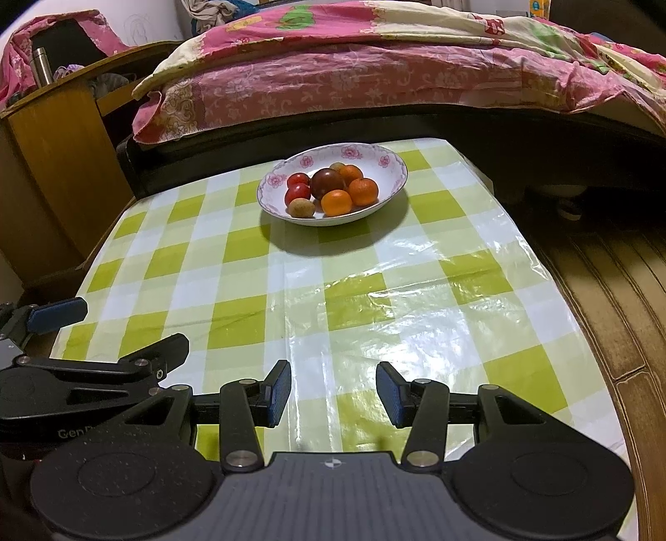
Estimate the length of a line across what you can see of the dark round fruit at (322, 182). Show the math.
True size ≈ 3.8 cm
Edge pixels: (310, 187), (341, 175)
Apparent size = √((341 − 310)² + (187 − 175)²) = 33 px
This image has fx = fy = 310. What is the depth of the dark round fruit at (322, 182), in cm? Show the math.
Distance from the camera = focal length × true size / apparent size = 310 × 3.8 / 33 = 35.7 cm
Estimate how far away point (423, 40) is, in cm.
36.0
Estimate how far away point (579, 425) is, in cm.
16.0
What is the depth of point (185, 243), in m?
0.369
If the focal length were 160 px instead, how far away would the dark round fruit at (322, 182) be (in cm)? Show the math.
Distance from the camera = focal length × true size / apparent size = 160 × 3.8 / 33 = 18.4 cm
